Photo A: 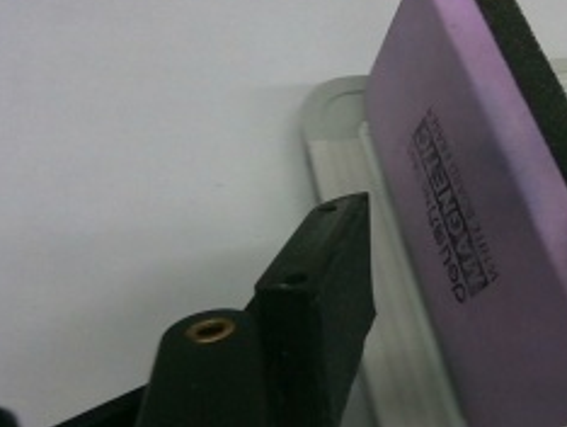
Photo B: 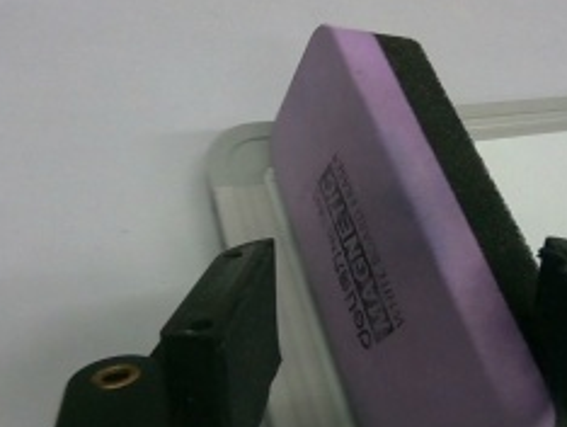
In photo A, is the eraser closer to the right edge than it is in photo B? yes
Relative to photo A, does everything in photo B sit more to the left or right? left
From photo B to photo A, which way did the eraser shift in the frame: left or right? right
